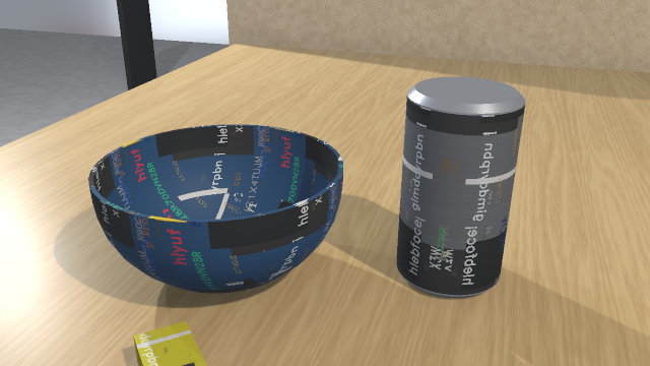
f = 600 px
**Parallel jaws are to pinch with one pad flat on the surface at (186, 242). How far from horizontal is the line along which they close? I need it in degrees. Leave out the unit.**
5

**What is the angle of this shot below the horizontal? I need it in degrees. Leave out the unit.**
24

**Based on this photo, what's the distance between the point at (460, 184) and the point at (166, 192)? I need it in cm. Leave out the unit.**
21

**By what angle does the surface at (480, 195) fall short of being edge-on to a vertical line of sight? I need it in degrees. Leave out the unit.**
0

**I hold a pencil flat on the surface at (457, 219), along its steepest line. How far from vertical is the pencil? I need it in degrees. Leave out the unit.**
0

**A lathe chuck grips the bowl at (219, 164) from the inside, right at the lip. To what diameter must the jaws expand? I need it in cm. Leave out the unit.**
15

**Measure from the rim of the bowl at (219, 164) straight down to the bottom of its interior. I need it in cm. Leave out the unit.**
7

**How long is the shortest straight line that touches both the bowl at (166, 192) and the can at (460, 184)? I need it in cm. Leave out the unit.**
4

